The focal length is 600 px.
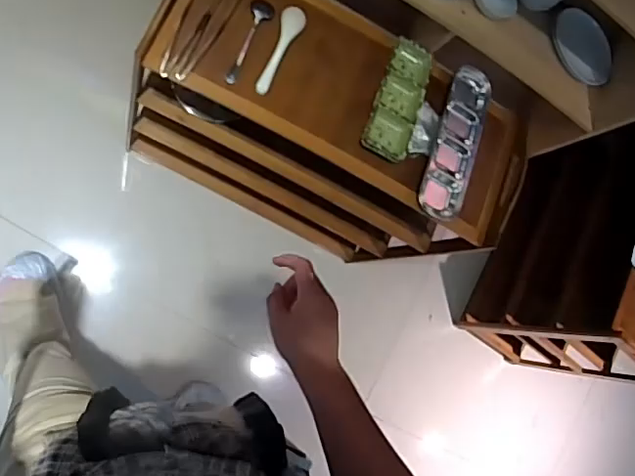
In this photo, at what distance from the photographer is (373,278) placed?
66.51 inches

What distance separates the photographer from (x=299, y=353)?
1.917ft

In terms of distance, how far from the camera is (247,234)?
1.787m

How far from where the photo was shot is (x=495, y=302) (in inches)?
68.72

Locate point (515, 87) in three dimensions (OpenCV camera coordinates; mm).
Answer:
(558, -387, 1540)

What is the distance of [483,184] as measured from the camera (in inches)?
40.31

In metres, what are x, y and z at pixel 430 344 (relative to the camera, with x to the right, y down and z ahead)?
(0.341, 0.307, 1.721)

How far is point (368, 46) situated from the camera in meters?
0.944

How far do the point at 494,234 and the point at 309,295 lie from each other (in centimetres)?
54.6

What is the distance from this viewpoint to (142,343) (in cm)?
154.3

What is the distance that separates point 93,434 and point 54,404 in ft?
0.567

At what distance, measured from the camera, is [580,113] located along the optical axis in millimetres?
1455

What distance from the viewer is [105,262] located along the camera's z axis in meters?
1.681

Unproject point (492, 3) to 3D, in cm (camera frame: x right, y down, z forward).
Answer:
(44.0, -52.7, 129.6)
